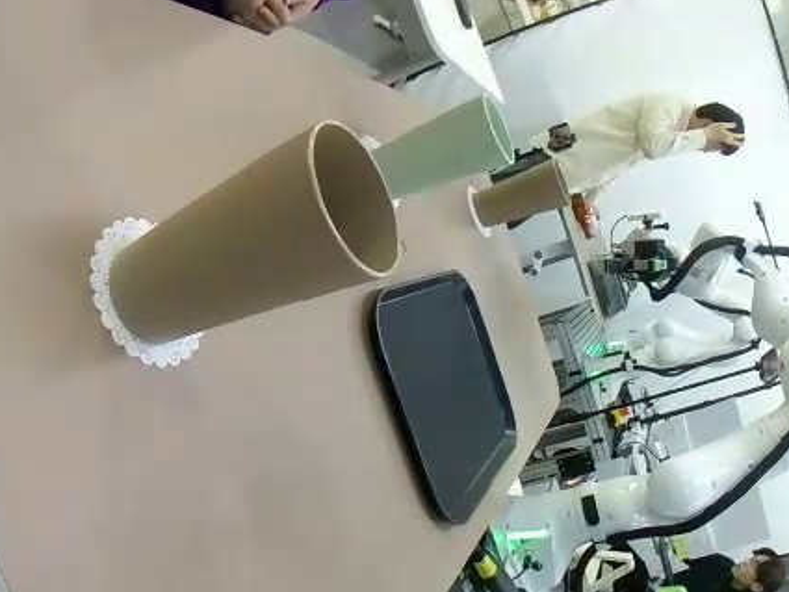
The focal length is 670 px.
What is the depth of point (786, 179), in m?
3.35
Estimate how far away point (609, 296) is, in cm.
268.6
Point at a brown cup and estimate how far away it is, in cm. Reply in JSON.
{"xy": [301, 227], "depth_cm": 29.9}
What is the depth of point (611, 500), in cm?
119.4
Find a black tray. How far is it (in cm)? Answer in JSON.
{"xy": [433, 351], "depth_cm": 78.7}
